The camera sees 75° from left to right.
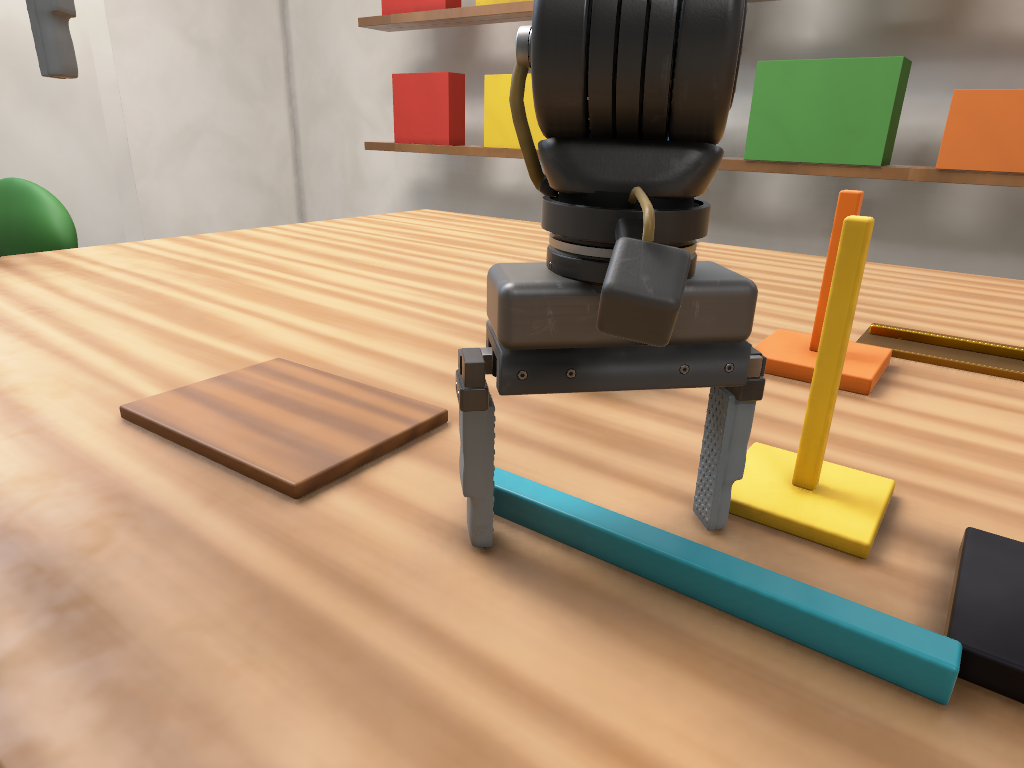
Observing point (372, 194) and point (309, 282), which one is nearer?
point (309, 282)

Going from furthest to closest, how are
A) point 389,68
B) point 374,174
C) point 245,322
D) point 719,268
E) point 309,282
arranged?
point 374,174
point 389,68
point 309,282
point 245,322
point 719,268

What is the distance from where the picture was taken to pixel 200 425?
42.2cm

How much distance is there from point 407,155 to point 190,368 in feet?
10.128

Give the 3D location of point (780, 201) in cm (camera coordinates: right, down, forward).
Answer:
(96.9, -65.9, 240.9)

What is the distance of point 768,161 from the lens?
6.734ft

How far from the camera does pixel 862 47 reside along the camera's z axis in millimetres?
2137

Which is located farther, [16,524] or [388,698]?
[16,524]

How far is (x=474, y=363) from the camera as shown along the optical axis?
28.6 centimetres

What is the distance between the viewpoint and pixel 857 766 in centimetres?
21.6

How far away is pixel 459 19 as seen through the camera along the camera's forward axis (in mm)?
2605

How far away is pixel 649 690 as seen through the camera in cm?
24.4

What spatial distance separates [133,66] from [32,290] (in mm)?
2961

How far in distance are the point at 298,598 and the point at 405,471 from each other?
118mm

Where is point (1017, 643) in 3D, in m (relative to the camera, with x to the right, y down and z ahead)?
(0.189, 0.097, 0.250)

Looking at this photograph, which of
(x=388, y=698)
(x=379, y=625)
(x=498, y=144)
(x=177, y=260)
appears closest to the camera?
(x=388, y=698)

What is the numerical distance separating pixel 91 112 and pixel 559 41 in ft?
5.952

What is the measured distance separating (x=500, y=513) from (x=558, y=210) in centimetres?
16.1

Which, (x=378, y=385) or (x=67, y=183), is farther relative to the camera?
(x=67, y=183)

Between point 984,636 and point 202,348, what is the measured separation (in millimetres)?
583

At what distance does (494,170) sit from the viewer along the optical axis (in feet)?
10.197

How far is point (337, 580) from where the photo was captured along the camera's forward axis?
0.977 feet

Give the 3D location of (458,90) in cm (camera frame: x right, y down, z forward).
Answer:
(-22.1, -121.1, 275.5)
